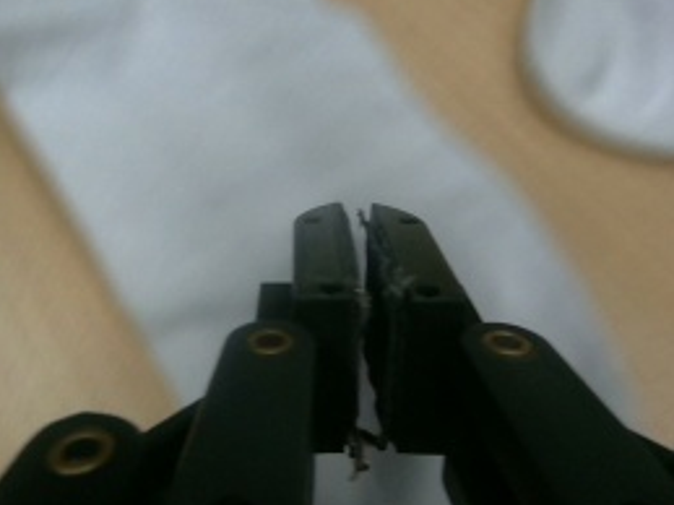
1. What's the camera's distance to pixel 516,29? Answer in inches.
6.0 in
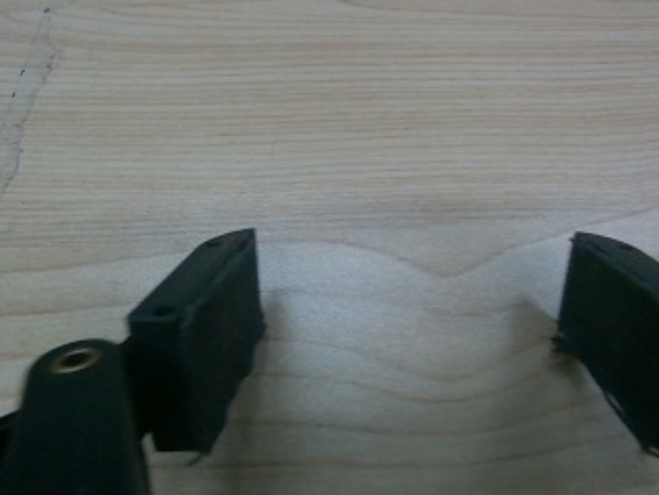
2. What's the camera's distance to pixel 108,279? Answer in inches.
4.5 in
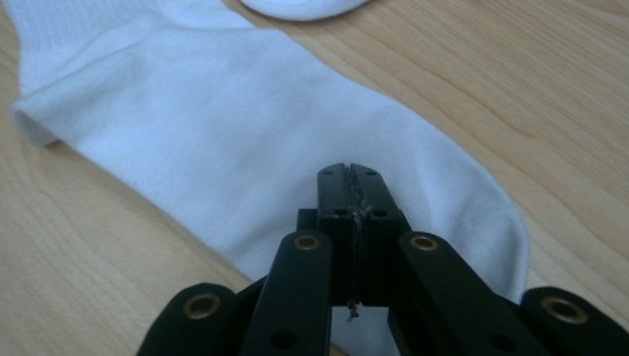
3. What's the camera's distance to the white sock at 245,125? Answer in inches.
4.7 in
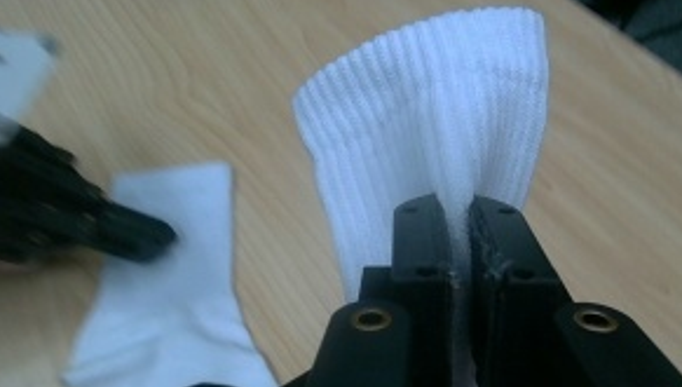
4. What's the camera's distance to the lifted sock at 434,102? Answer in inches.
4.3 in
